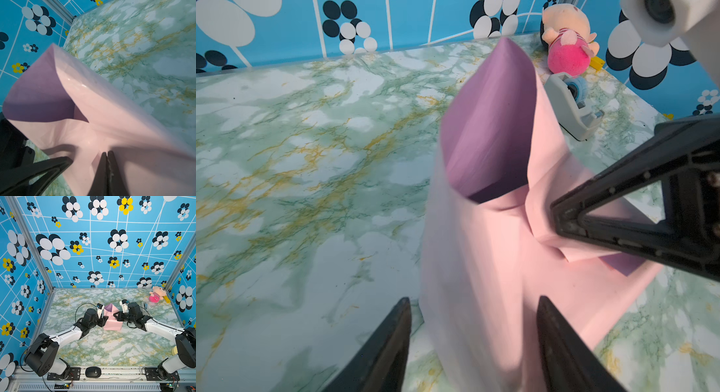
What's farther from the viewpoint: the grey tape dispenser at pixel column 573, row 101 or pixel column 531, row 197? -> the grey tape dispenser at pixel column 573, row 101
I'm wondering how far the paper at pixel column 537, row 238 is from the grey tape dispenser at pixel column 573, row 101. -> 32.4 centimeters
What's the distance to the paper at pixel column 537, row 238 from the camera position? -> 11.9 centimeters
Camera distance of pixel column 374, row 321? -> 20.2 centimeters
